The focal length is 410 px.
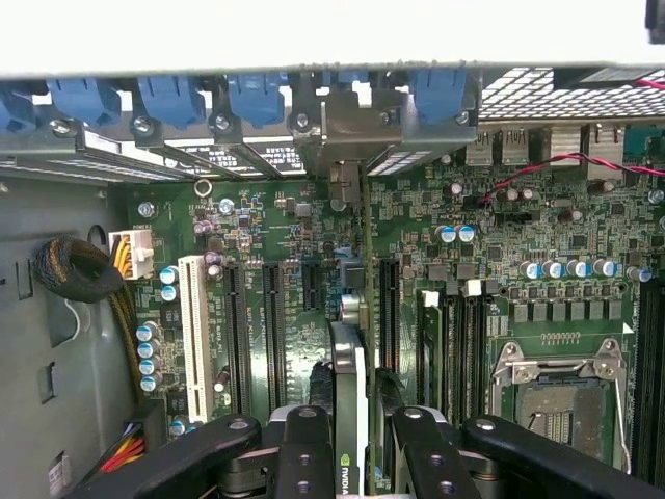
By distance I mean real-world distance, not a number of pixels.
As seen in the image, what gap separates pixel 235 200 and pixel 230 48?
0.503 ft

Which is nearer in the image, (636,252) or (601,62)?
(601,62)

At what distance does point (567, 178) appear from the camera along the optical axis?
0.20 m

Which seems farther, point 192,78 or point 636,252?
point 636,252

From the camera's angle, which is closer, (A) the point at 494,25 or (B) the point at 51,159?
(A) the point at 494,25

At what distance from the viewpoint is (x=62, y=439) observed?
0.552 ft

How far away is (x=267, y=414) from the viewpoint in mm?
224

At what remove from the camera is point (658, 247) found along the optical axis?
0.22 metres

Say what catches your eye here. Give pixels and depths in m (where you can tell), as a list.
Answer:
- green motherboard (520,222): 0.208 m
- gpu (350,399)

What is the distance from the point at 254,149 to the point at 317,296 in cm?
10.7

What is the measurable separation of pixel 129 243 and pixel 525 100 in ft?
0.58

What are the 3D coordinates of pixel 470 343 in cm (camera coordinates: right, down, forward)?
(7.5, 4.9, 22.2)

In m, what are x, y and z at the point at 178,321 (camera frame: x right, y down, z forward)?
(-0.081, 0.036, 0.216)

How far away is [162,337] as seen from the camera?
21.8cm

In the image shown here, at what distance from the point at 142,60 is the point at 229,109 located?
0.122 ft

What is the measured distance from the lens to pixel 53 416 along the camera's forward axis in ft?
0.54

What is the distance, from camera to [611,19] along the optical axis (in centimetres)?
6.4

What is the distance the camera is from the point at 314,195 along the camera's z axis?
21.4 centimetres
